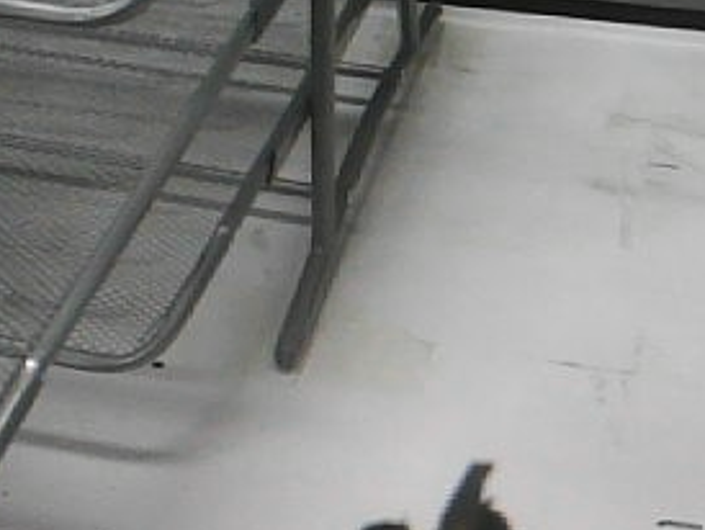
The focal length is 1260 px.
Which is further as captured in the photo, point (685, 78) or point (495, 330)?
point (685, 78)

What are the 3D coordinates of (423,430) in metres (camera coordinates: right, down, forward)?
(0.026, 0.060, 0.455)

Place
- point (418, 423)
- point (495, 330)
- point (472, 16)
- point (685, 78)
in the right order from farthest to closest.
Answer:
1. point (472, 16)
2. point (685, 78)
3. point (495, 330)
4. point (418, 423)

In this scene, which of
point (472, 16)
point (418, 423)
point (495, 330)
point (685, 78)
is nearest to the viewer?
point (418, 423)

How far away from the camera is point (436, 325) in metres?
0.50

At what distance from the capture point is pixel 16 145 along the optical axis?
0.58m

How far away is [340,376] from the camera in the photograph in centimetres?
47.8

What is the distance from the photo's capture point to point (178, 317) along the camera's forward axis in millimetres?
422

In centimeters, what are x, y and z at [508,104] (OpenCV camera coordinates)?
(7.7, -7.9, 62.3)

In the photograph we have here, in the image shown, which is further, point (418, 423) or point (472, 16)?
point (472, 16)

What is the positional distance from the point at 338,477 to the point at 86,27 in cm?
17.3

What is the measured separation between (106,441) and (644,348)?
205mm

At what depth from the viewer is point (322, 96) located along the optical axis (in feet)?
1.59

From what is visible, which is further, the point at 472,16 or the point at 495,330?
the point at 472,16

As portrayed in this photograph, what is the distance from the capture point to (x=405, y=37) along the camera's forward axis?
2.052ft

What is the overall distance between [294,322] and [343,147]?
4.59 inches

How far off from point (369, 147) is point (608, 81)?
0.15m

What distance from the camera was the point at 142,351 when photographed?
1.373 feet

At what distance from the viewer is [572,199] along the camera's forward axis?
56.1 cm

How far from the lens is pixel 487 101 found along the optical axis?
623 mm

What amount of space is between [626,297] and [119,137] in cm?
24.1

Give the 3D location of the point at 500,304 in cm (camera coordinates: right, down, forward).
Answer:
(6.0, 1.6, 50.8)

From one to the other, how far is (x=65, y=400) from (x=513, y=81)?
0.29 m
